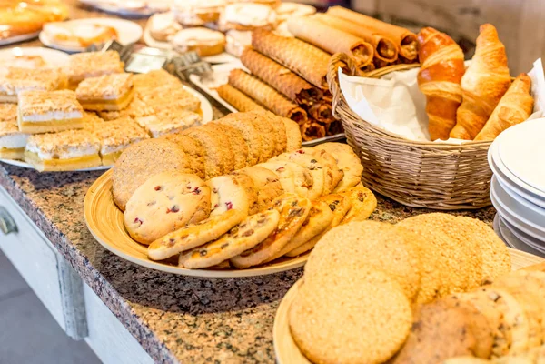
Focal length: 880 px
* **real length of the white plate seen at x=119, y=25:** 20.6 cm.
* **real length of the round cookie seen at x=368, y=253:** 10.2 cm.
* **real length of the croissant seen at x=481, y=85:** 15.1 cm.
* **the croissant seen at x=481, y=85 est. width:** 6.1 cm.
